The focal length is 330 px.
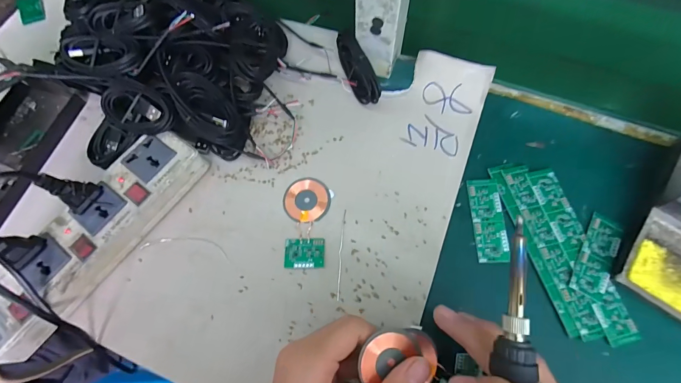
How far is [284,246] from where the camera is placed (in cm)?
28.5

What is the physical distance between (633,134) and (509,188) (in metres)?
0.143

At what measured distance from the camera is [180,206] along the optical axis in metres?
0.304

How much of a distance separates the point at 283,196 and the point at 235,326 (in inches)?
4.48

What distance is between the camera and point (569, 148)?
308mm

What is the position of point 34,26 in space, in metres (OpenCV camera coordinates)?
(-0.370, -0.200, 0.402)

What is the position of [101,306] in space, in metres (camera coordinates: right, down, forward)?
(-0.199, 0.096, 0.276)

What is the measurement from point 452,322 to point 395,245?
87 millimetres

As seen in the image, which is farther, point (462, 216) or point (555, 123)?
point (555, 123)

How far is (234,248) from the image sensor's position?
289 millimetres

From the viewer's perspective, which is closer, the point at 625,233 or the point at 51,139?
the point at 625,233

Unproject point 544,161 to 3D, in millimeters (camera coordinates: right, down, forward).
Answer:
(187, -27, 305)

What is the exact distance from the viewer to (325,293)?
0.271 meters

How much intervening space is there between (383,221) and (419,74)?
0.513 ft

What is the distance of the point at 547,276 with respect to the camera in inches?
10.45

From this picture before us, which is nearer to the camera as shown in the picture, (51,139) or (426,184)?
(426,184)

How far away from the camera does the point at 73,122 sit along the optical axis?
0.343 meters

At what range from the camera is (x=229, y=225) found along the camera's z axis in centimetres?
29.6

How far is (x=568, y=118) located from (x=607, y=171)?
0.061m

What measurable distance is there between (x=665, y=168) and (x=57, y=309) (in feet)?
1.684

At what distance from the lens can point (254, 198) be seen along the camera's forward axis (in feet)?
0.997
